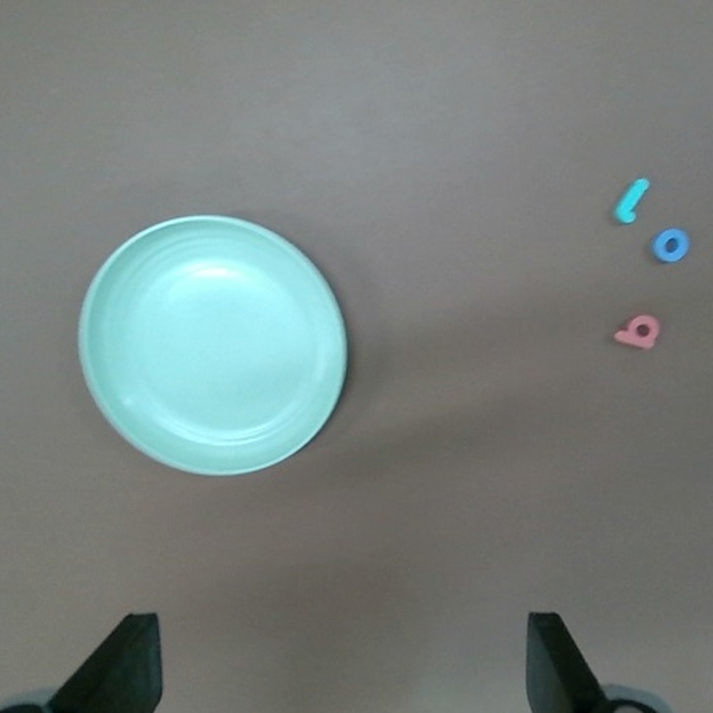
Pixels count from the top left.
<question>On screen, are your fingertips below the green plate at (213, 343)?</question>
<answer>Yes.</answer>
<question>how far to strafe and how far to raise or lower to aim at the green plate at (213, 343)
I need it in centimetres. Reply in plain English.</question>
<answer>12.4 centimeters to the left and 7.1 centimeters up to line up with the green plate.</answer>
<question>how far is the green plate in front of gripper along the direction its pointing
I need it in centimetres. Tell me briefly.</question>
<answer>Approximately 33.0 centimeters.</answer>
